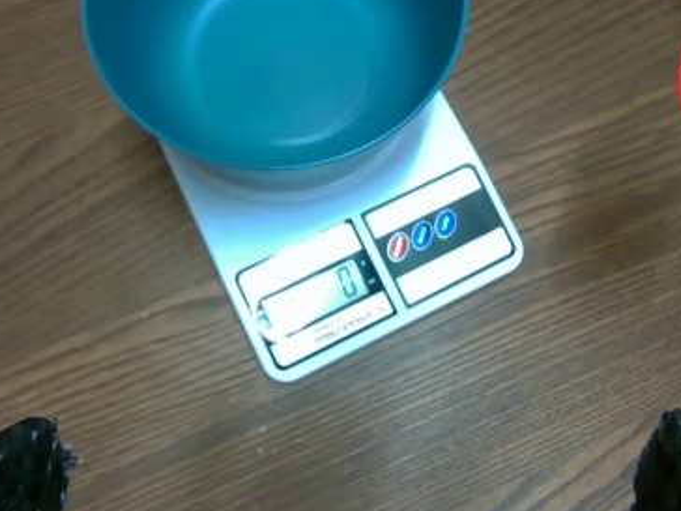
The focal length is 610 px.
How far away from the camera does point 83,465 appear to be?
12.39 inches

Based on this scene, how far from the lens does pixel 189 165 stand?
328 millimetres

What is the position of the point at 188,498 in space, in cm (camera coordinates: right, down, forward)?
(-7.7, 12.3, 31.2)

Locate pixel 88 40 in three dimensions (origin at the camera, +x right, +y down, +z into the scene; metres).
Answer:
(-0.104, -0.089, 0.252)

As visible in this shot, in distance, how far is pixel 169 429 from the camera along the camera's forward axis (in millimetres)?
319

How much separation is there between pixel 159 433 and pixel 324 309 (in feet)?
0.348

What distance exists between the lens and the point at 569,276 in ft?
1.109

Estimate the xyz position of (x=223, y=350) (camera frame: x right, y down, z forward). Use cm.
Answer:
(-6.2, 5.1, 32.8)

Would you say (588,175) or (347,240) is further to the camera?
(588,175)

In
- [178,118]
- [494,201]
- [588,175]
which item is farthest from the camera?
[588,175]

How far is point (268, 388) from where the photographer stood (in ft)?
1.062

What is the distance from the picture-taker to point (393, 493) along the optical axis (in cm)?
31.3

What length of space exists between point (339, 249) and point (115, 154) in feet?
0.472

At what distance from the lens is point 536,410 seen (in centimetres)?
32.2

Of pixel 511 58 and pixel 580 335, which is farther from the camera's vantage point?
pixel 511 58

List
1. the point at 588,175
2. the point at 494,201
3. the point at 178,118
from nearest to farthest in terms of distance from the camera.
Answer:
the point at 178,118 < the point at 494,201 < the point at 588,175

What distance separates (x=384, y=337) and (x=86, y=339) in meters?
0.158

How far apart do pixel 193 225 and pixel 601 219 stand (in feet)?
0.764

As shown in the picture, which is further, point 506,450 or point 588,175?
point 588,175

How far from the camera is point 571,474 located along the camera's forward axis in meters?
0.315

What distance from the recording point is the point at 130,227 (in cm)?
34.2

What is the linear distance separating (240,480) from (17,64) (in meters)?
0.273

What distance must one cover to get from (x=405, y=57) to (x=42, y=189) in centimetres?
21.5
